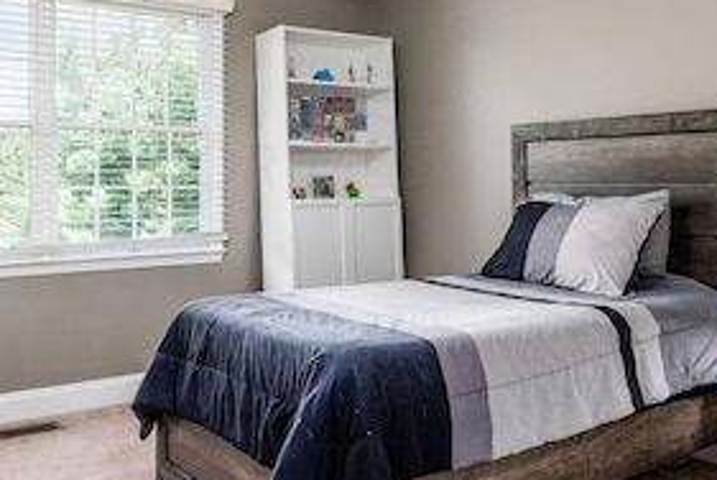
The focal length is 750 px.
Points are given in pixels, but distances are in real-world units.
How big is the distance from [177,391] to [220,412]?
1.02 ft

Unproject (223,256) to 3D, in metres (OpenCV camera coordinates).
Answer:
(-0.83, 0.09, 4.45)

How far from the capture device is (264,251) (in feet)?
15.1

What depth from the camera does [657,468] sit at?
3.31 metres

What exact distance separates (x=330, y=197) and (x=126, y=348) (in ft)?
5.17

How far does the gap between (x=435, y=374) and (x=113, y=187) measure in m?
2.48

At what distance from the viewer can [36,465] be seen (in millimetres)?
3154

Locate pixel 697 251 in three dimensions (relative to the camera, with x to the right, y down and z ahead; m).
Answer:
(1.45, 0.03, 3.49)

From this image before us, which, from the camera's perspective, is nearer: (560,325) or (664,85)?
(560,325)

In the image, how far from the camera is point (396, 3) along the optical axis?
497 centimetres

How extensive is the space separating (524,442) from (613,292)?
0.99 m

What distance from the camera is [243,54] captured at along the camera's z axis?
4.46 m

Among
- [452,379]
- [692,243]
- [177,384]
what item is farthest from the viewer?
[692,243]

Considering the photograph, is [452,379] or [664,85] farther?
[664,85]

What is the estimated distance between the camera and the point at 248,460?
235 centimetres

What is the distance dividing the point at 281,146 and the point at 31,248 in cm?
154

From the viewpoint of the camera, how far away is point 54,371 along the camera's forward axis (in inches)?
151

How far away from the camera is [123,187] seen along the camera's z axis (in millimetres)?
4048

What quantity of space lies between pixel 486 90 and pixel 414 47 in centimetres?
69

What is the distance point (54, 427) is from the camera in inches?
143

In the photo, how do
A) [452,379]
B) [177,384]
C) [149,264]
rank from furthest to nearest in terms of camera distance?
1. [149,264]
2. [177,384]
3. [452,379]

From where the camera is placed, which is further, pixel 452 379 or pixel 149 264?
pixel 149 264

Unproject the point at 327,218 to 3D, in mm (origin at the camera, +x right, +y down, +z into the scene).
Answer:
(-210, -143, 4528)
